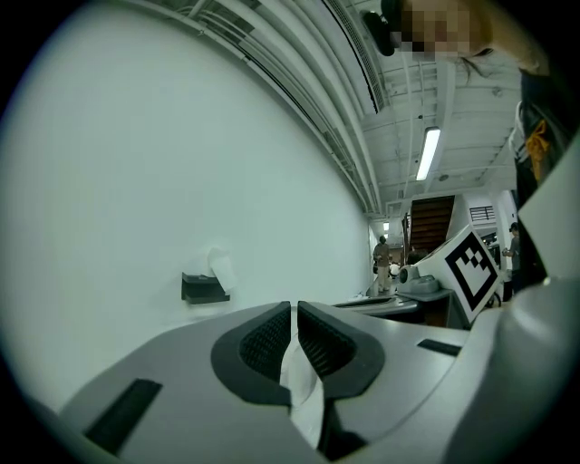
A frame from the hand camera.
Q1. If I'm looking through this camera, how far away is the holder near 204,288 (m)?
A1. 0.41m.

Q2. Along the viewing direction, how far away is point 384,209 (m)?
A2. 3.46m.

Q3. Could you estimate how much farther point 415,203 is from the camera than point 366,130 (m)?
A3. 1.36m.

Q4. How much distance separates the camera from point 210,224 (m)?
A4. 0.50m.

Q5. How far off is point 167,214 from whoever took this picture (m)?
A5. 0.37m.

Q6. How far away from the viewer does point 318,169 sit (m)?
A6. 1.41m.

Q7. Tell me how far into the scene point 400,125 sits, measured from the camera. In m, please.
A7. 1.29m.

